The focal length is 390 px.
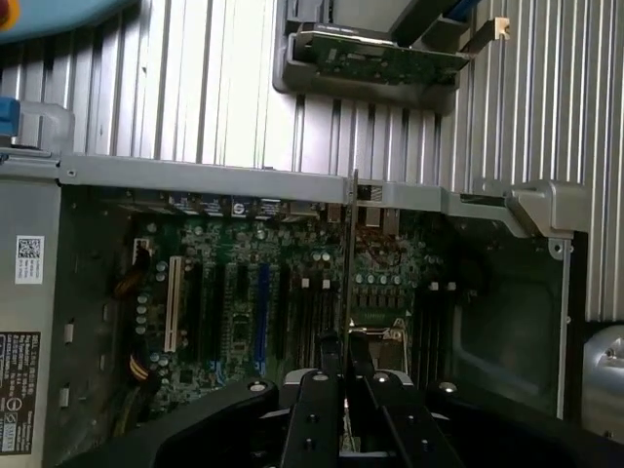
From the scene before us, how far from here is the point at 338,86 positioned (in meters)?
0.40

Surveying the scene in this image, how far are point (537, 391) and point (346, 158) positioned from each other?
27.2cm

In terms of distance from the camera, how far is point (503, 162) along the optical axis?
45.0 cm

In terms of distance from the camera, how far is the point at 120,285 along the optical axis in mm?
285

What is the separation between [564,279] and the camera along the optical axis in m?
0.27

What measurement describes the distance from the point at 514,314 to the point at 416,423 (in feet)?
0.93

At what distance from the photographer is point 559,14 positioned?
47.6 centimetres

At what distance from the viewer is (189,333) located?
1.170 ft

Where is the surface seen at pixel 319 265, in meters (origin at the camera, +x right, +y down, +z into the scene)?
(0.008, 0.027, 0.385)

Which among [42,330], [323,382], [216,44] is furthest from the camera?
[216,44]

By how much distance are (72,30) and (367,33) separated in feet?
0.90

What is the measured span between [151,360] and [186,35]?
31.5 centimetres

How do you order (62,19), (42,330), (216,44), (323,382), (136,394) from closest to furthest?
(323,382) → (42,330) → (136,394) → (62,19) → (216,44)

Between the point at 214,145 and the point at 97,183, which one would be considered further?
the point at 214,145

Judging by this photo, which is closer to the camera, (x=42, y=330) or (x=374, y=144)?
(x=42, y=330)

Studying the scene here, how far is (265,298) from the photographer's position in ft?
1.22

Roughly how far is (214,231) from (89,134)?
148mm

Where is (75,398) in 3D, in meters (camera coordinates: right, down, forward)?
(-0.151, 0.102, 0.243)

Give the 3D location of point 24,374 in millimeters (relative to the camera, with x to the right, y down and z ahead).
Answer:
(-152, 72, 201)

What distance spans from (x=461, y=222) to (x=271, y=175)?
0.20 m

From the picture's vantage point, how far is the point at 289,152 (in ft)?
1.30

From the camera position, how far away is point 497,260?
1.160 ft

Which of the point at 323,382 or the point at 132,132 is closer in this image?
the point at 323,382
